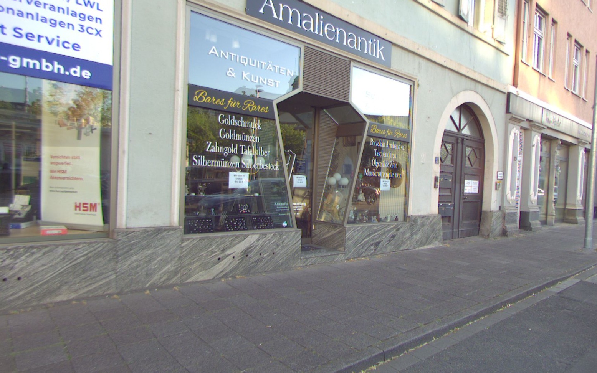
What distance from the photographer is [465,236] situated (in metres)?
9.20

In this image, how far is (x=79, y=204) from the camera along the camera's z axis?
437cm

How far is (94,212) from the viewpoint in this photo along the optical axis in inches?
171

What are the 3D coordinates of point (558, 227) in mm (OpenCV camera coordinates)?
(8372, 1282, 11818)

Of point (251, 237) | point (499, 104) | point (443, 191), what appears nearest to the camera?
point (251, 237)

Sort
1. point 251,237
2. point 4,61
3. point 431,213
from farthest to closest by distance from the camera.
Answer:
point 431,213, point 251,237, point 4,61

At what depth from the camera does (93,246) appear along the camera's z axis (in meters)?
4.06

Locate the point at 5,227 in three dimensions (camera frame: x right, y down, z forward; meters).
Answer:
(-2.80, 0.38, 3.81)

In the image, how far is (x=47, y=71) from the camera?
3.82 m

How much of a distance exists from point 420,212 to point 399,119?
1893mm

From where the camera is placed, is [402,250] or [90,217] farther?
[402,250]

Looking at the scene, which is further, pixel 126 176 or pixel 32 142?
pixel 126 176

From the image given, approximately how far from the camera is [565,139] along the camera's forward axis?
1373 cm

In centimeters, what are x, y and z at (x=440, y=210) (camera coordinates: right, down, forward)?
(330, 53, 861)

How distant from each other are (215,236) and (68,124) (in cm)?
203

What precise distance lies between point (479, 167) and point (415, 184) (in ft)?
10.9

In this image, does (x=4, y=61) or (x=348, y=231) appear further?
(x=348, y=231)

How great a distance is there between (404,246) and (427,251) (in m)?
0.44

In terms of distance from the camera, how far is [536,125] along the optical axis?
11253 mm

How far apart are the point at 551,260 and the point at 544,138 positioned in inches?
326

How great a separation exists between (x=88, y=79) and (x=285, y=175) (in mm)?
3302

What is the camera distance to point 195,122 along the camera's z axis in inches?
430

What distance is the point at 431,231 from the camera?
7.94 m
